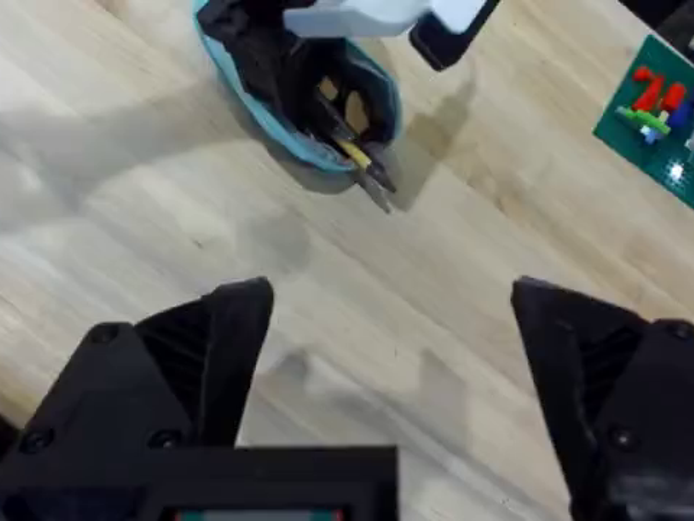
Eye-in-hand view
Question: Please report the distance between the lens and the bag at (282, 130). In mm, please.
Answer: 455 millimetres.

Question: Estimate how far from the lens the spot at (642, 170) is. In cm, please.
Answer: 56.5 centimetres.

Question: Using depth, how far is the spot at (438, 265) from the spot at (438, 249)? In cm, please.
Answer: 1.6 centimetres.

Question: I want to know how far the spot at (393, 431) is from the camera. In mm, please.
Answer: 481 millimetres.

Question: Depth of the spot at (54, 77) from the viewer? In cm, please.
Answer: 49.4 centimetres.

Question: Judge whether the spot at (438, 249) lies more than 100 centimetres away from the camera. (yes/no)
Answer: No.

